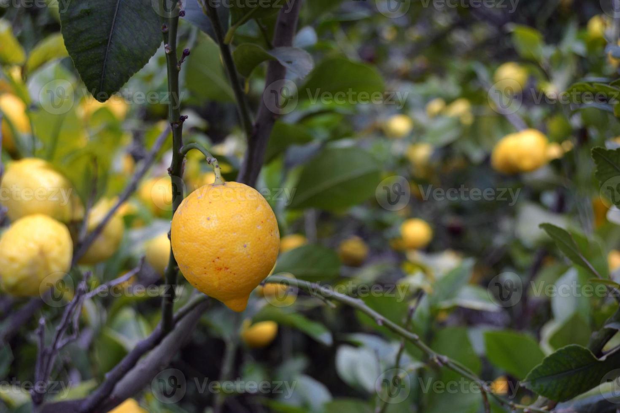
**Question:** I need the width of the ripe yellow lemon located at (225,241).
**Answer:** 2.7 inches

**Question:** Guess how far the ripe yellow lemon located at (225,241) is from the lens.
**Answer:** 17.1 inches

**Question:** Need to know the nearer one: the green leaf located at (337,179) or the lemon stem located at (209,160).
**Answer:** the lemon stem

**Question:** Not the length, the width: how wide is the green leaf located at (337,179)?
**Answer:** 2.5 inches

